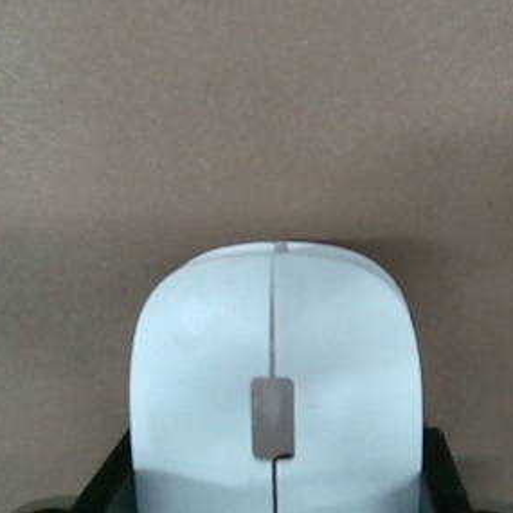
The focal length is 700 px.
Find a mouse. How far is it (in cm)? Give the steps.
Location: (276, 369)
Edge pixels: (132, 444), (420, 444)
Apparent size = 420 - 132 = 288 px
Physical size: about 5.4 cm
Depth = focal length * physical size / apparent size = 700 * 5.4 / 288 = 13.1 cm
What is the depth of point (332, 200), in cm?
14.8
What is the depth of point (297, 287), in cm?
13.0
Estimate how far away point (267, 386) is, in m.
0.13
